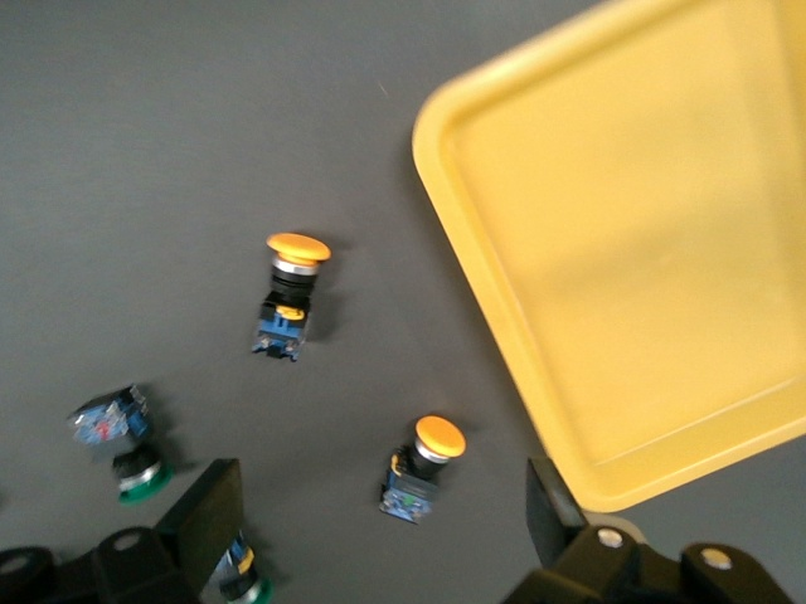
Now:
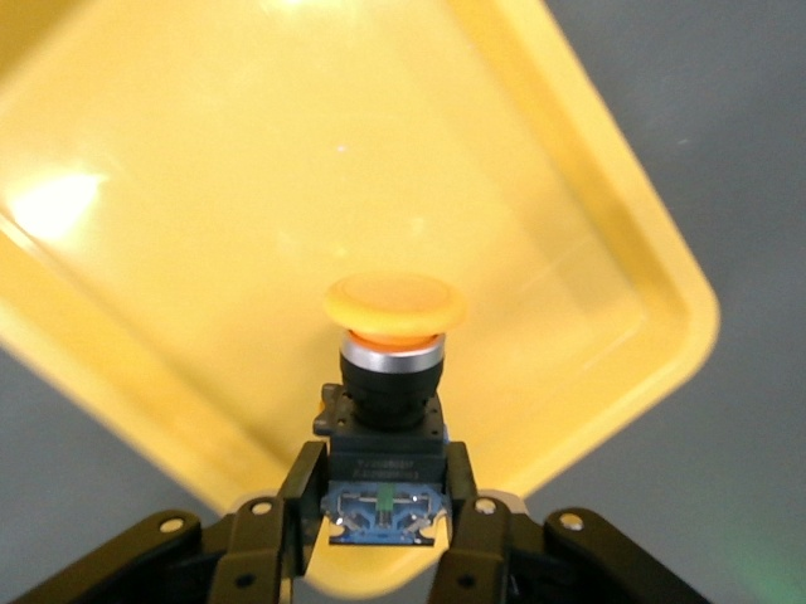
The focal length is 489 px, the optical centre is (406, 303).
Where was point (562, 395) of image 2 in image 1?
[766, 399]
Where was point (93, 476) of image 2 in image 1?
[424, 379]
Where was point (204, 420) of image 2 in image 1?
[533, 355]
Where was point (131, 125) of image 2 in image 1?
[572, 143]
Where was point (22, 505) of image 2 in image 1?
[367, 387]
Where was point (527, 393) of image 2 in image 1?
[740, 391]
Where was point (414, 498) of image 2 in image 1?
moved
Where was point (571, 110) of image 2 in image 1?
out of view
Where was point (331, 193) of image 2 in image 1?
[675, 219]
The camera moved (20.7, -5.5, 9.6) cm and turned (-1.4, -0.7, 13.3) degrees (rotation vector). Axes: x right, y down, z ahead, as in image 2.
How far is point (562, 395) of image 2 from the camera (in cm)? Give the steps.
Match in image 1: (766, 399)
Lens distortion: small
Without the rotation = (766, 399) rotated by (1.4, 0.7, -13.3) degrees = (786, 301)
Parallax in x = 786 − 562 = 224 px
Pixels from centre = 786 − 406 = 380 px
Depth = (focal length × move right − pixels from centre × move ahead) ÷ parallax = (489 × 20.7 − 380 × 9.6) ÷ 224 = (10122.3 − 3648) ÷ 224 = 6474.3 ÷ 224 = 28.9 cm
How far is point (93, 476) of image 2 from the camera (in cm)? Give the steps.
Match in image 1: (424, 379)
Lens distortion: small
Without the rotation = (424, 379) rotated by (1.4, 0.7, -13.3) degrees = (445, 360)
Parallax in x = 445 − 93 = 352 px
Pixels from centre = 445 − 406 = 39 px
Depth = (focal length × move right − pixels from centre × move ahead) ÷ parallax = (489 × 20.7 − 39 × 9.6) ÷ 352 = (10122.3 − 374.4) ÷ 352 = 9747.9 ÷ 352 = 27.7 cm
